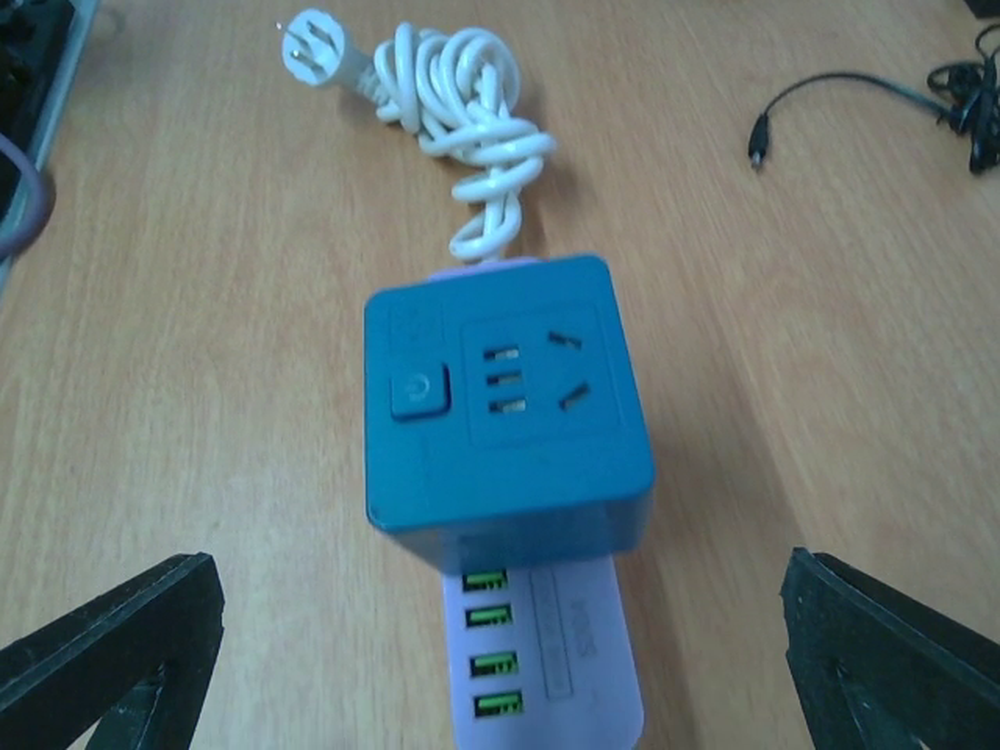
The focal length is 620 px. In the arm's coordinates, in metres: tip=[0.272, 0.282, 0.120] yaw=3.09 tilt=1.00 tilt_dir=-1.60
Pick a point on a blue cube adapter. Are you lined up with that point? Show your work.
Blue cube adapter: pixel (500, 407)
Going straight down, the gripper lands at: (512, 652)
Offset right in the picture ≈ 0.000 m
Offset up in the picture ≈ 0.041 m
Picture right, in the arm's axes = (cos(yaw), sin(yaw)) = (cos(3.09), sin(3.09)) = (-0.999, 0.052)
Picture up, in the arm's axes = (-sin(yaw), cos(yaw)) = (-0.052, -0.999)
Move = offset right * picture right + offset up * picture up = 0.000 * (-0.999, 0.052) + 0.041 * (-0.052, -0.999) = (-0.002, -0.041) m
New position = tip + move = (0.272, 0.282) + (-0.002, -0.041) = (0.270, 0.241) m
Length of the move = sqrt((-0.002)^2 + (-0.041)^2) = 0.041 m
Lined up (within 0.02 m)? 0.041 >= 0.02, so no
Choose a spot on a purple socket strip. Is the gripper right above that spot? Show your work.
Purple socket strip: pixel (557, 664)
Going straight down, the gripper lands at: (512, 652)
Offset right in the picture ≈ 0.012 m
Offset up in the picture ≈ -0.003 m
Picture right, in the arm's axes = (cos(yaw), sin(yaw)) = (cos(3.09), sin(3.09)) = (-0.999, 0.052)
Picture up, in the arm's axes = (-sin(yaw), cos(yaw)) = (-0.052, -0.999)
Move = offset right * picture right + offset up * picture up = 0.012 * (-0.999, 0.052) + (-0.003) * (-0.052, -0.999) = (-0.012, 0.004) m
New position = tip + move = (0.272, 0.282) + (-0.012, 0.004) = (0.260, 0.286) m
Length of the move = sqrt((-0.012)^2 + 0.004^2) = 0.013 m
Lined up (within 0.02 m)? 0.013 < 0.02, so yes
